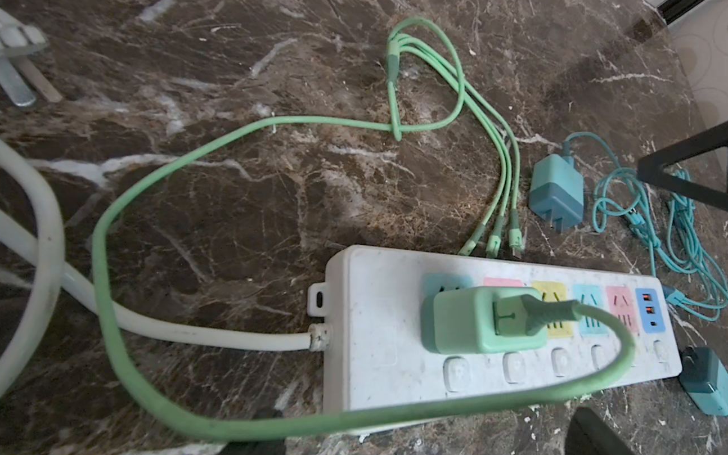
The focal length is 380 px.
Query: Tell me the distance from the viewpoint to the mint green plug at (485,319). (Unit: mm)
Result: about 150 mm
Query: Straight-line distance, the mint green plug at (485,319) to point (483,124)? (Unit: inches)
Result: about 7.4 in
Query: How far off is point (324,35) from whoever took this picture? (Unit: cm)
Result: about 25.3 cm
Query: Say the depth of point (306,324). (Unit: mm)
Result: about 198 mm
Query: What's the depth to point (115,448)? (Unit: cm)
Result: about 15.8 cm
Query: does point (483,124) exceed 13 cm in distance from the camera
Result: yes
